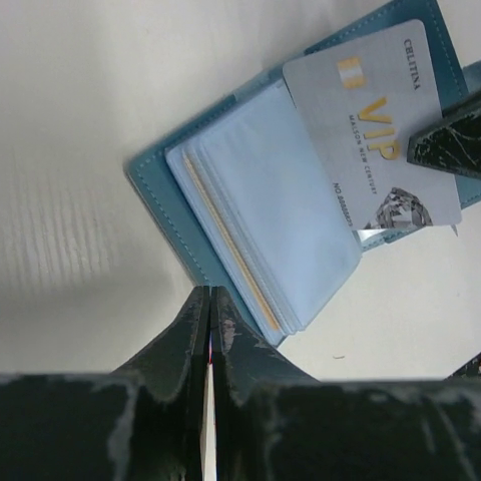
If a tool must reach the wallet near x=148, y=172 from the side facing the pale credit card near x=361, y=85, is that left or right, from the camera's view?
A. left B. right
B. right
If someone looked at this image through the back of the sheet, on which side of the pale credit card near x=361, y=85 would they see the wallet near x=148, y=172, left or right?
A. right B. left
A. right
